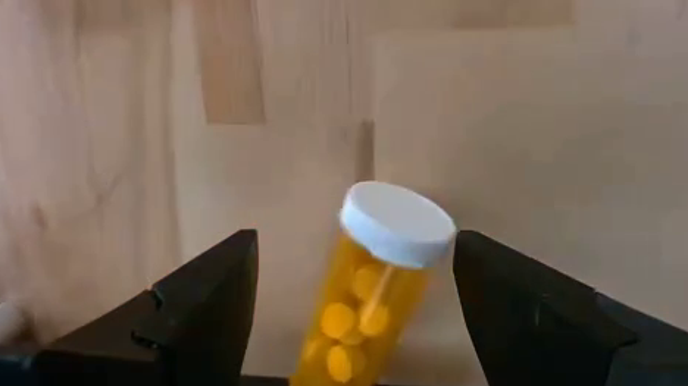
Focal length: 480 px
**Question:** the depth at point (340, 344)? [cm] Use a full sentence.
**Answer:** Measured from the camera, point (340, 344) is 12.7 centimetres away.

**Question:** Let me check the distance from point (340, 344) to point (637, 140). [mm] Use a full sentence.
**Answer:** The actual distance between point (340, 344) and point (637, 140) is close to 92 millimetres.

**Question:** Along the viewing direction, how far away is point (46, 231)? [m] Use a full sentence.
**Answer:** From the viewpoint of this photo, point (46, 231) is 0.141 metres away.

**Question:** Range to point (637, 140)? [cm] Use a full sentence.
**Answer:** Point (637, 140) appears at a camera distance of 12.2 centimetres.

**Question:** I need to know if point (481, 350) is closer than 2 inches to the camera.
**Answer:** no

